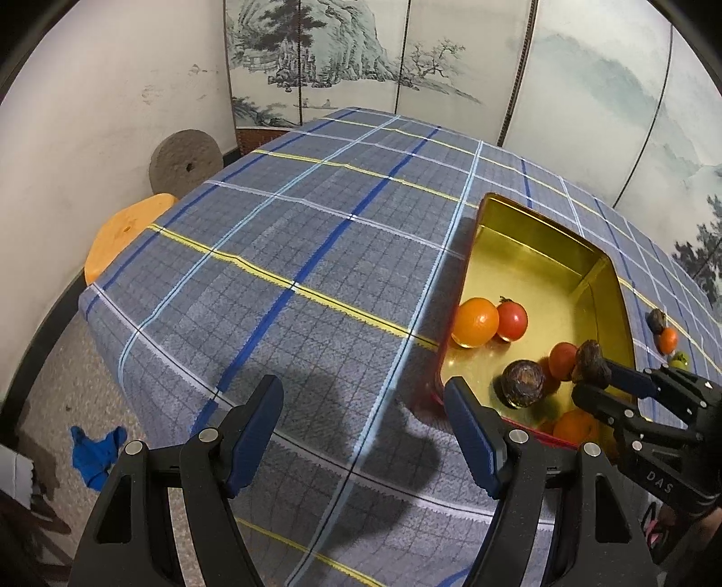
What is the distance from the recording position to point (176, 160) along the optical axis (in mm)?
1047

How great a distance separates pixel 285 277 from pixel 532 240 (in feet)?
0.885

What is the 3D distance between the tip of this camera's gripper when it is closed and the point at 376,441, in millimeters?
57

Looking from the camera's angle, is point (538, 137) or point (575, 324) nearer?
point (575, 324)

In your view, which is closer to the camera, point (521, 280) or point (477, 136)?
point (521, 280)

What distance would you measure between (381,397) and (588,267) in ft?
0.953

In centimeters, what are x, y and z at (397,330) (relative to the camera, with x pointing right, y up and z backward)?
(2.7, -1.9, -20.7)

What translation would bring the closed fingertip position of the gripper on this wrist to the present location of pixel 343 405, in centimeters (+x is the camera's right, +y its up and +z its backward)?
(-1.1, -3.0, -4.0)

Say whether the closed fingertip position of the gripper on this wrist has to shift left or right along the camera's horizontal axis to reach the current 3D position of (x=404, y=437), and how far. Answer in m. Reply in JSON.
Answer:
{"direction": "right", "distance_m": 0.027}

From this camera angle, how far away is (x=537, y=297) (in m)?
0.236

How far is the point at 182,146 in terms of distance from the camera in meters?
1.033

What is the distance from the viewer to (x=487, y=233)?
0.283 meters

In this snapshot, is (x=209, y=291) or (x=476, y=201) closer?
(x=209, y=291)

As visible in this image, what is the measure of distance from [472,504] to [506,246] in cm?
25.8

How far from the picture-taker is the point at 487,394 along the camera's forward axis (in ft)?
0.583

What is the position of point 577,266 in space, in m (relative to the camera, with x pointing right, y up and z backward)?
(0.260, 0.047, -0.258)

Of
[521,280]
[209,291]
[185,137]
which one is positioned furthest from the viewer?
[185,137]

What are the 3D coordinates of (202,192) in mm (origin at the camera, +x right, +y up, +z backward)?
(-217, 154, -310)

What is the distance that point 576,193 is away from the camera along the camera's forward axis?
428mm

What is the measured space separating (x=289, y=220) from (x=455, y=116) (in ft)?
2.924

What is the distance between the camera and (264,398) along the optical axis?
3.55 inches

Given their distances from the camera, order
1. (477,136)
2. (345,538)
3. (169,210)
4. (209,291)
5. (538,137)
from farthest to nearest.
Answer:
(477,136) → (538,137) → (169,210) → (209,291) → (345,538)

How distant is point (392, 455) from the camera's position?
0.498 feet

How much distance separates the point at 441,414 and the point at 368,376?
0.056 metres

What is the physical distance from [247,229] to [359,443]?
231 millimetres

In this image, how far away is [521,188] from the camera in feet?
1.256

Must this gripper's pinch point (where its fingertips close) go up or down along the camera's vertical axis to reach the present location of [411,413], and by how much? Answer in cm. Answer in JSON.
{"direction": "down", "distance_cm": 3.6}
